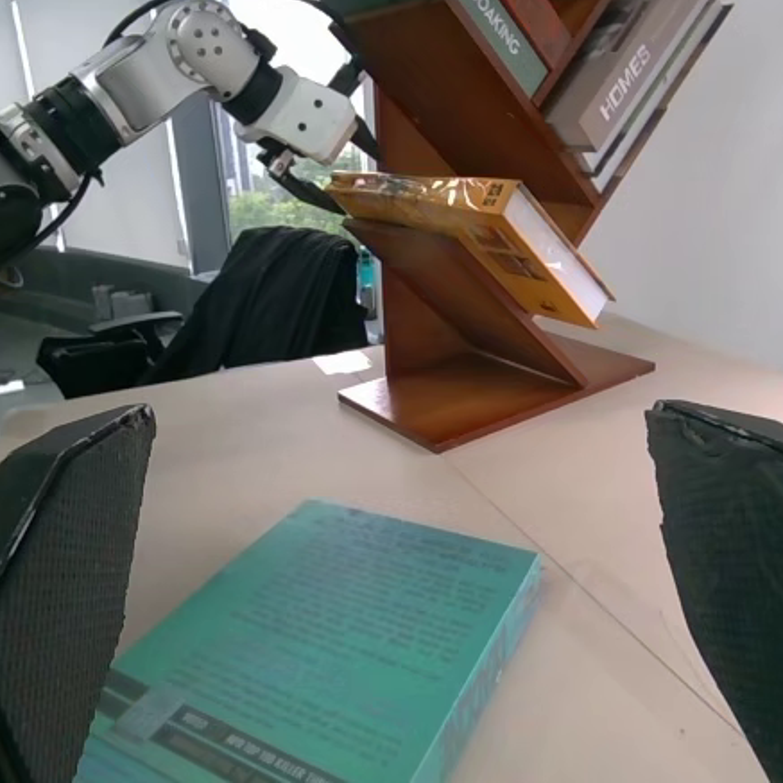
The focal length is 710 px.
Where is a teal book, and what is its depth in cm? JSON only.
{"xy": [341, 656], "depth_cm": 34.0}
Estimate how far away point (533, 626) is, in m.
0.382
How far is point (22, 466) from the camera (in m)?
0.075
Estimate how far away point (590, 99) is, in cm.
51.8
